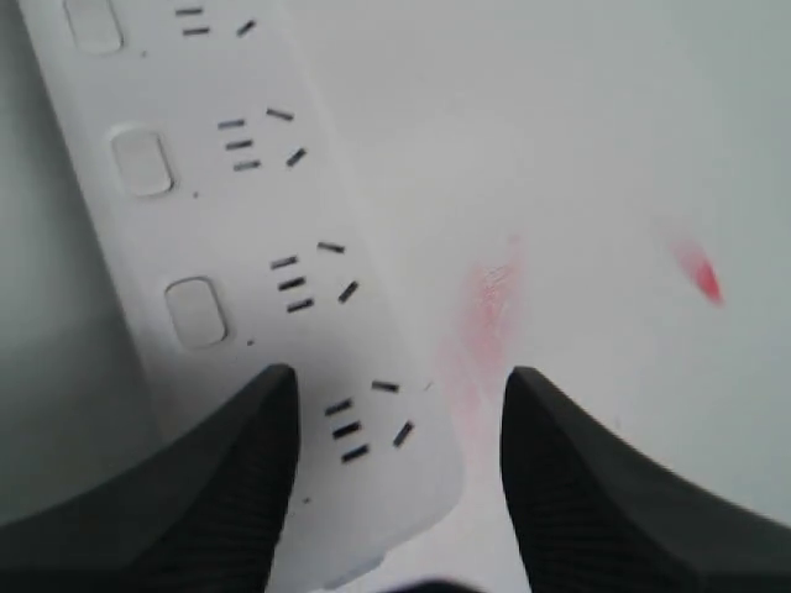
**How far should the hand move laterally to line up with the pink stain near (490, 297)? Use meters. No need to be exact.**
right by 0.03 meters

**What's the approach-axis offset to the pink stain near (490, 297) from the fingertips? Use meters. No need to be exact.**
0.11 meters

